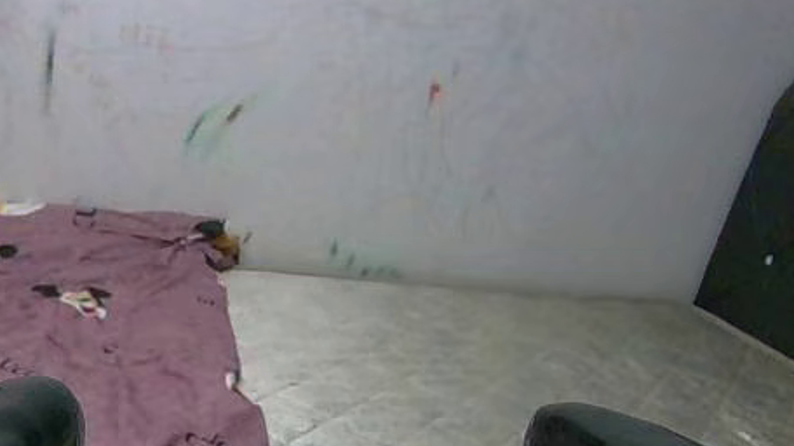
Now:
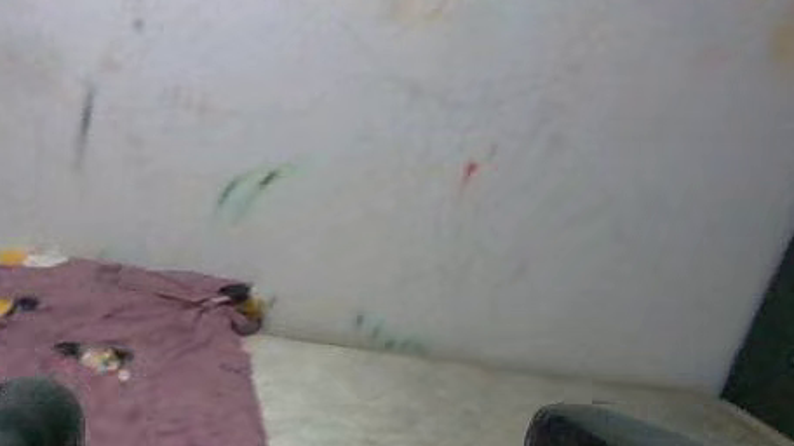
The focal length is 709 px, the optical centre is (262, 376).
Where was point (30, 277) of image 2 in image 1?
[7, 226]
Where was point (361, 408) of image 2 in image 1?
[333, 331]
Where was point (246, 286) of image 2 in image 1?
[219, 222]
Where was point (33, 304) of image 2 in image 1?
[12, 251]
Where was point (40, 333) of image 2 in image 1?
[19, 278]
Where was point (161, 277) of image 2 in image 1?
[135, 218]
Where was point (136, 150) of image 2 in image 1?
[101, 92]
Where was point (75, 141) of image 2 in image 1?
[40, 87]
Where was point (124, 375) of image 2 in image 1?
[101, 312]
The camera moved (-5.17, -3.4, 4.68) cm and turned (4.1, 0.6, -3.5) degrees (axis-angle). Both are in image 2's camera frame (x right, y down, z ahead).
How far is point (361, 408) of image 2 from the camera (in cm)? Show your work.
Match in image 1: (333, 331)
Lens distortion: small
With the camera's turn undone = (333, 331) rotated by (-4.1, -0.6, 3.5) degrees = (326, 386)
Parallax in x = 326 - 361 = -35 px
Pixels from centre = 326 - 262 = 64 px
Depth = (focal length * move right - pixels from centre * move ahead) / parallax = (709 * (-5.17) - 64 * 4.68) / (-35) = (-3665.53 - 299.52) / (-35) = -3965.05 / (-35) = 113.3 cm
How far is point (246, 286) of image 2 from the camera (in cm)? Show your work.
Match in image 1: (219, 222)
Lens distortion: small
With the camera's turn undone = (219, 222) rotated by (-4.1, -0.6, 3.5) degrees = (220, 272)
Parallax in x = 220 - 246 = -26 px
Pixels from centre = 220 - 262 = -42 px
Depth = (focal length * move right - pixels from centre * move ahead) / parallax = (709 * (-5.17) - (-42) * 4.68) / (-26) = (-3665.53 - (-196.56)) / (-26) = -3468.97 / (-26) = 133.4 cm
